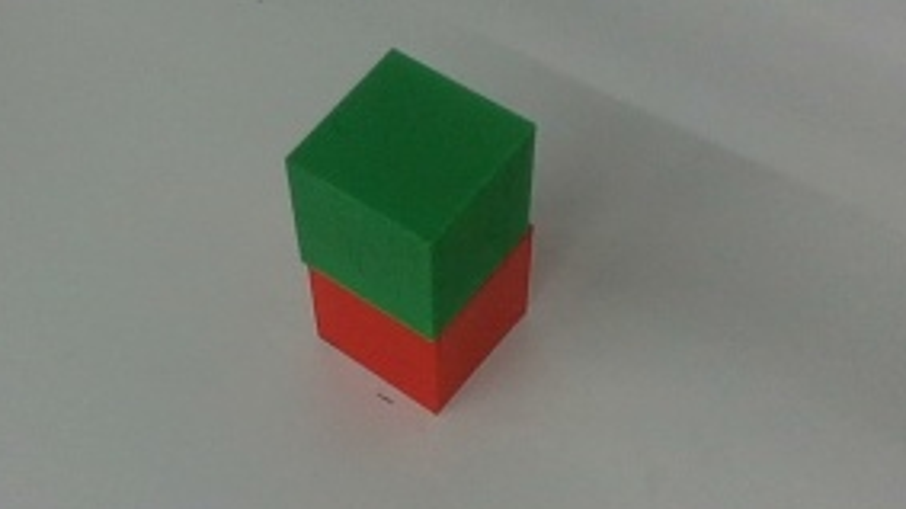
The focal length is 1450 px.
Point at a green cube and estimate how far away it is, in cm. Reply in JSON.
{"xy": [411, 171], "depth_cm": 38.8}
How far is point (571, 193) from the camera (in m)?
0.492
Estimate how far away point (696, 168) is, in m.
0.495
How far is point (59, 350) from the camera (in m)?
0.474
